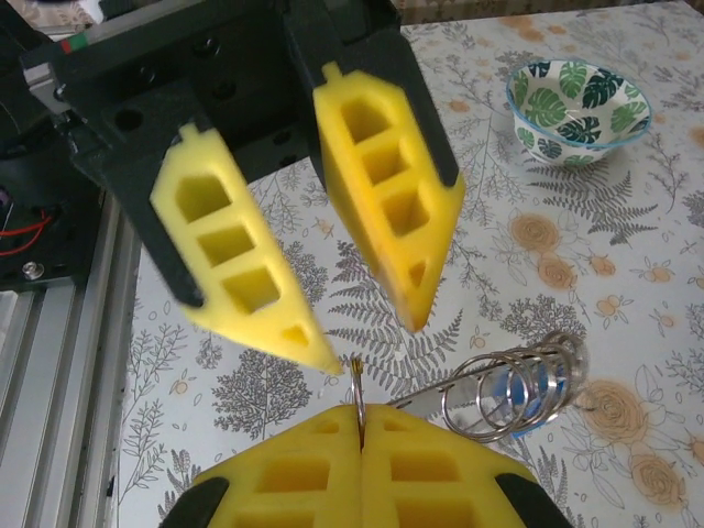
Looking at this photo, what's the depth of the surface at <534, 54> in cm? 51.5
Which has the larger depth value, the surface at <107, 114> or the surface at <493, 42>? surface at <493, 42>
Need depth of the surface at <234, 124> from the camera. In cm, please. 12.4
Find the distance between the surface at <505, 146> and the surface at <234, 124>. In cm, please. 35.3
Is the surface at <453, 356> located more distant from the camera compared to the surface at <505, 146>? No.
